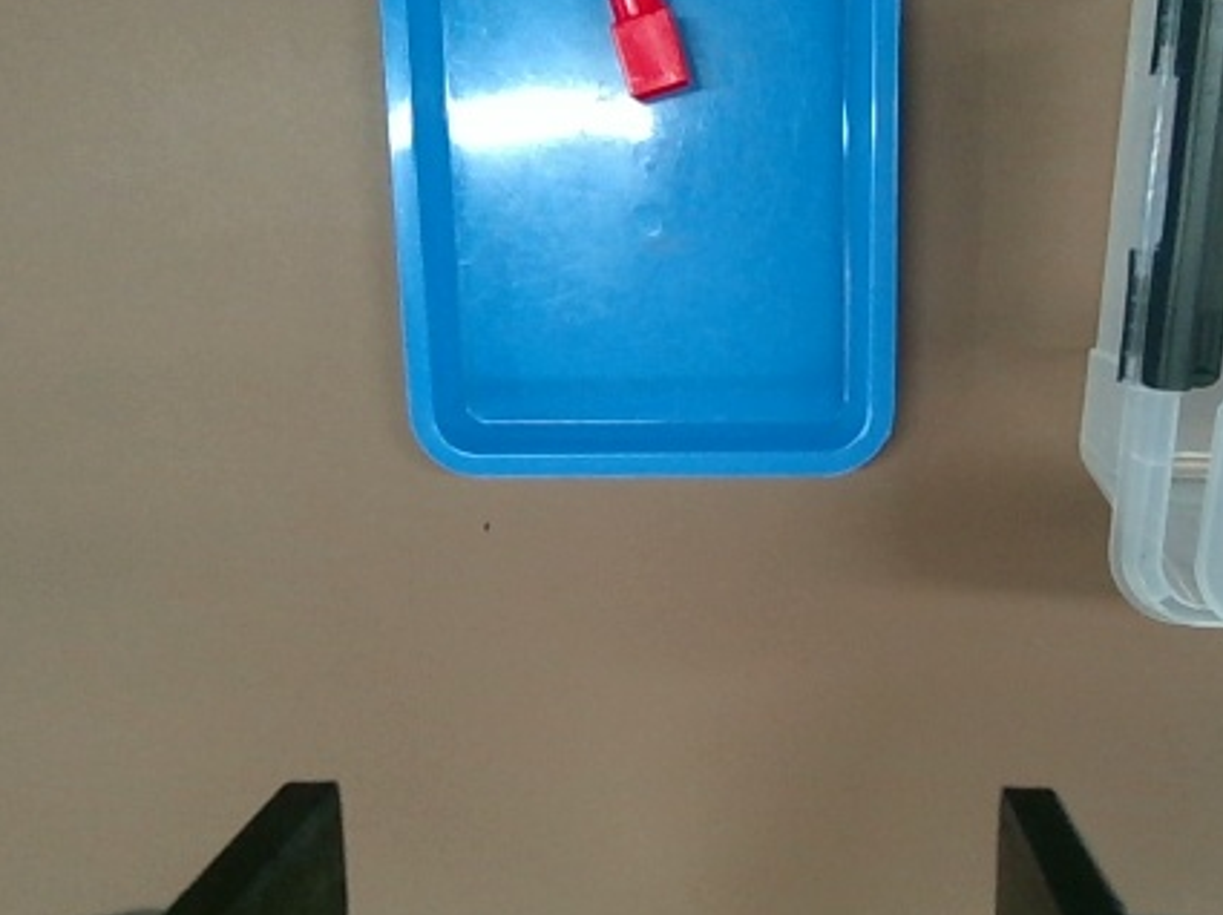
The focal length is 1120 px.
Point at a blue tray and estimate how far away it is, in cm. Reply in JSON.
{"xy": [651, 289], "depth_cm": 62.0}
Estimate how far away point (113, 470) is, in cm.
65.0
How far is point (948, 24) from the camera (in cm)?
58.6
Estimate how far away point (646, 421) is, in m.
0.635
